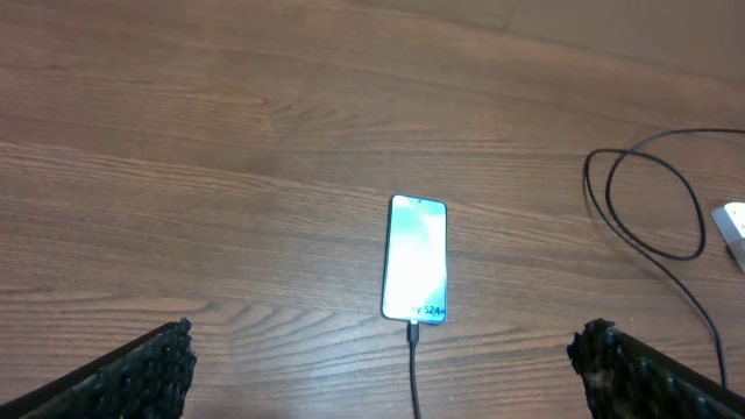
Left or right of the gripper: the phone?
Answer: right
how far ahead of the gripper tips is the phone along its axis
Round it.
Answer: around 29 cm
